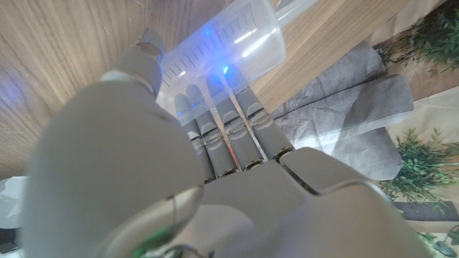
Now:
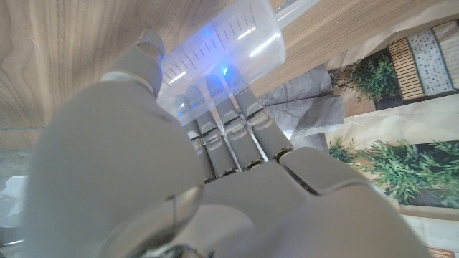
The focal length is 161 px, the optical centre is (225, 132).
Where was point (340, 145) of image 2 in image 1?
[415, 141]
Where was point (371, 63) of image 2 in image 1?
[442, 17]
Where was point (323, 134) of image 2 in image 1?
[383, 129]
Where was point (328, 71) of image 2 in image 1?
[374, 47]
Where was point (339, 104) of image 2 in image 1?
[400, 86]
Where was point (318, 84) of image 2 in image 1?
[362, 67]
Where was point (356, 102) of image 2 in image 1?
[429, 76]
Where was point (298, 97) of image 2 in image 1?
[338, 88]
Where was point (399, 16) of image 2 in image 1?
out of view
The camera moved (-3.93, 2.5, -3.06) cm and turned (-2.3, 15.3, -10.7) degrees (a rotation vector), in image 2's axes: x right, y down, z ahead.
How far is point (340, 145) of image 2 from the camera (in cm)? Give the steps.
Same point in image 1: (415, 141)
Lens distortion: small
With the camera's turn undone = (415, 141) rotated by (2.3, -15.3, 10.7) degrees = (332, 157)
Disparity in y = 157 - 145 = 12 px
Pixels from centre = 157 - 132 = 25 px
Depth = (focal length · move down - pixels from centre · move ahead) / disparity = (161 · 2.5 - 25 · (-3.06)) / 12 = (402.5 - (-76.5)) / 12 = 479 / 12 = 39.9 cm
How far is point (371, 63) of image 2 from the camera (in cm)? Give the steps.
Same point in image 1: (442, 17)
Lens distortion: small, but non-square pixels can throw off triangulation
Depth ≈ 36.1 cm
